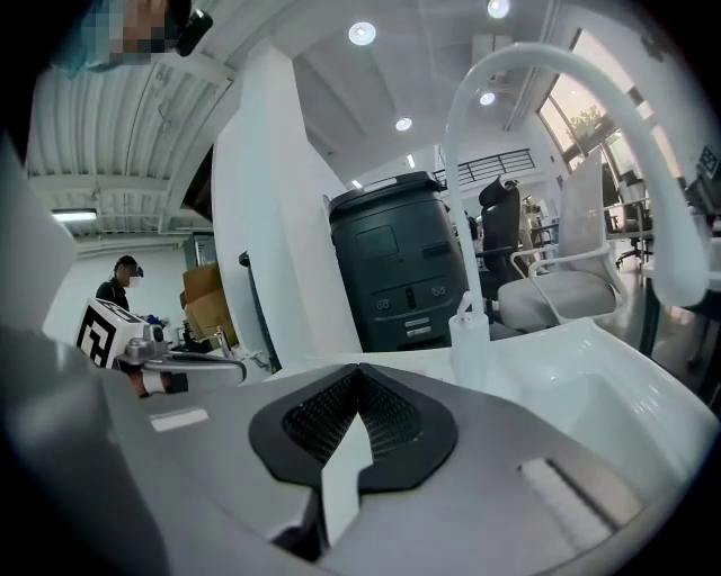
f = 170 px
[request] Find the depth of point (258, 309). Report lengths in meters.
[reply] about 1.028 meters
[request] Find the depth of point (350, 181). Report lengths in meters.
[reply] about 5.461 meters
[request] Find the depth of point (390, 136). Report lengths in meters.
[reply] about 4.365 meters
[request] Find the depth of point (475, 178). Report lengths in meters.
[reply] about 4.359 meters
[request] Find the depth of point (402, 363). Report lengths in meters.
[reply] about 0.309 meters
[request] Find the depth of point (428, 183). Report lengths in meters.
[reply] about 0.618 meters
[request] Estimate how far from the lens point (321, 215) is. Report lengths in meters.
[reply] about 0.641 meters
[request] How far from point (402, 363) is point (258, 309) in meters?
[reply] about 1.056 meters
